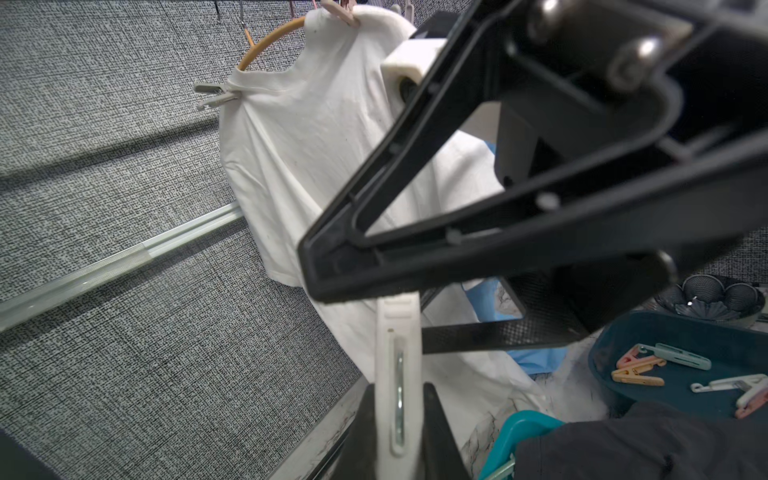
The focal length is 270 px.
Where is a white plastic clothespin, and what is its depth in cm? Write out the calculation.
Location: (398, 389)
Opposite edges: (375, 386), (422, 386)
Size in pixels = 422 - 375 = 47 px
True size ~ 1.4 cm
Depth = focal length * true size / size in pixels = 270 * 1.4 / 47 = 8.0 cm
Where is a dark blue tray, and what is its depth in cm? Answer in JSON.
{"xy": [705, 335], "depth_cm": 37.9}
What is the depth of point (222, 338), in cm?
54.2
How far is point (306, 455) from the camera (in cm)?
51.8
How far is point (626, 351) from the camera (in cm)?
43.8
